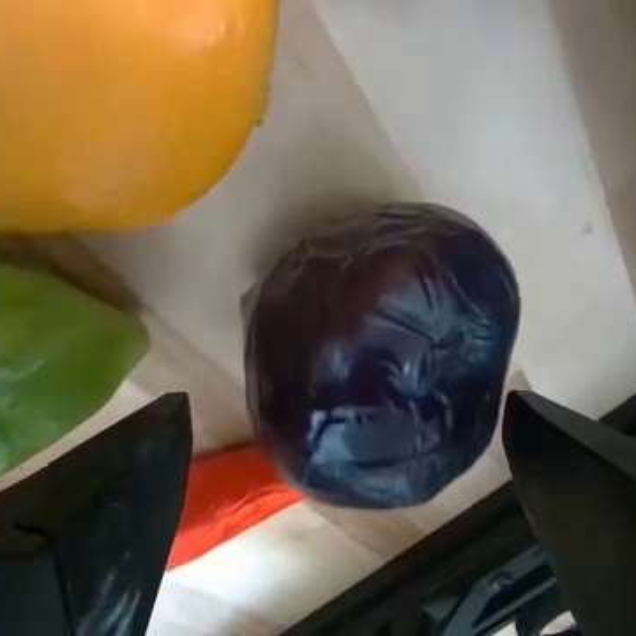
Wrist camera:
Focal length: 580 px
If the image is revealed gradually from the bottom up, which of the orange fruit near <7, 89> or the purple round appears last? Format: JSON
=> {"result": "the orange fruit"}
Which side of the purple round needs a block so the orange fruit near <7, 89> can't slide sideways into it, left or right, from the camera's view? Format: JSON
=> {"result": "left"}
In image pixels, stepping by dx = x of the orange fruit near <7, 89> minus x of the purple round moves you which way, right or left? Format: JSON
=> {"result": "left"}
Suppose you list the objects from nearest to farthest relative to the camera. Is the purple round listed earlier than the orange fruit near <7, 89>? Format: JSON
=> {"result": "no"}
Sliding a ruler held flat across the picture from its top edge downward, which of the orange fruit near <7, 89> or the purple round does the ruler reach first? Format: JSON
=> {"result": "the orange fruit"}
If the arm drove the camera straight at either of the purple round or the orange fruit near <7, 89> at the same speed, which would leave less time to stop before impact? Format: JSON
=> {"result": "the orange fruit"}
